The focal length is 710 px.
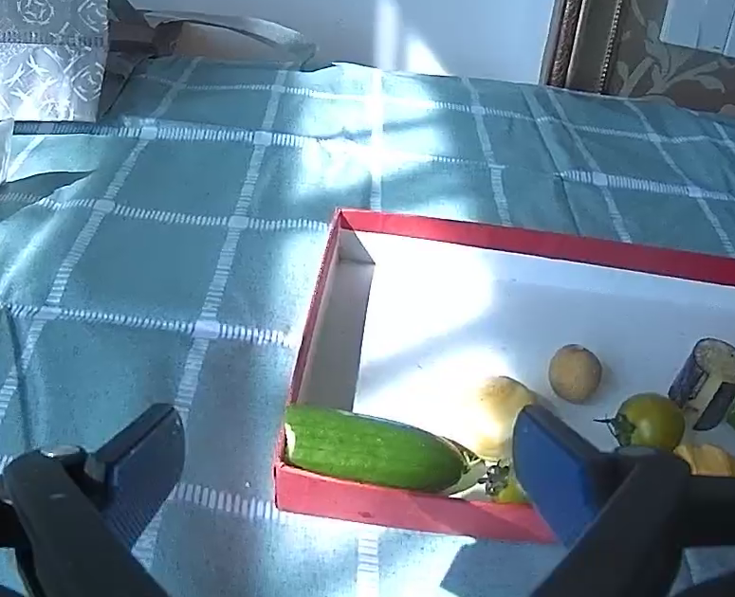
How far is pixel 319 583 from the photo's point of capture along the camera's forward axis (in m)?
0.26

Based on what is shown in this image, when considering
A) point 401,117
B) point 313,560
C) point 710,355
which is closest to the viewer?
point 313,560

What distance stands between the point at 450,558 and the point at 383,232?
0.20m

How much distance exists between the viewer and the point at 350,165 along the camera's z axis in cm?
51.4

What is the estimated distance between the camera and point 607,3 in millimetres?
680

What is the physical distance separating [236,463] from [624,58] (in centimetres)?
64.6

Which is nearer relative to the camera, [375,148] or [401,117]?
[375,148]

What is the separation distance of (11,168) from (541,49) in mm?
565

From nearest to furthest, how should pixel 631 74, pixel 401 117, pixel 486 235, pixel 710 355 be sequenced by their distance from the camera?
pixel 710 355
pixel 486 235
pixel 401 117
pixel 631 74

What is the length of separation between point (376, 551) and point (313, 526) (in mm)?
28

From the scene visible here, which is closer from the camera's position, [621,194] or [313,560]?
[313,560]

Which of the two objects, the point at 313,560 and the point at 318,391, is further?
the point at 318,391

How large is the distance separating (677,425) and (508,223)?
21.1 centimetres

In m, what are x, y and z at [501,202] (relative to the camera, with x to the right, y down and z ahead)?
(0.096, -0.069, 0.500)

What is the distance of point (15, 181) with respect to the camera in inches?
17.87

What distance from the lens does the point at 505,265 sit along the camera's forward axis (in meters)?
0.42

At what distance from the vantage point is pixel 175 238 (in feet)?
1.39

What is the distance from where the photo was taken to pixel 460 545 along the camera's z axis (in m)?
0.28

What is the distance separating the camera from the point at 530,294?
1.351 feet

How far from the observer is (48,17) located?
1.562 ft

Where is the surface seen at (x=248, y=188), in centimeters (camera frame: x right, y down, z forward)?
(-8.2, -7.6, 47.9)

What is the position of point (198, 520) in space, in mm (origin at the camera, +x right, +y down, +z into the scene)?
(-69, 92, 275)

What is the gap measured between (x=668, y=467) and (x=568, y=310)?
0.32 m
